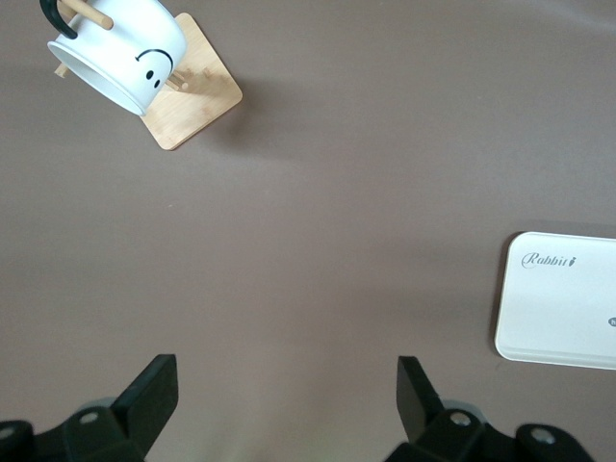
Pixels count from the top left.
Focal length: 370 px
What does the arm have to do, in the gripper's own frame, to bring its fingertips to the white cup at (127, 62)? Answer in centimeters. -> 15.3 centimeters to the left, then 20.1 centimeters up, then 18.2 centimeters forward
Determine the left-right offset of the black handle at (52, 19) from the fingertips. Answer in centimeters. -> 19.8 centimeters to the left
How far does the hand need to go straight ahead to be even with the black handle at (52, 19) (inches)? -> 6.1 inches
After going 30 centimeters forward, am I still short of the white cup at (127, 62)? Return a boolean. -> False
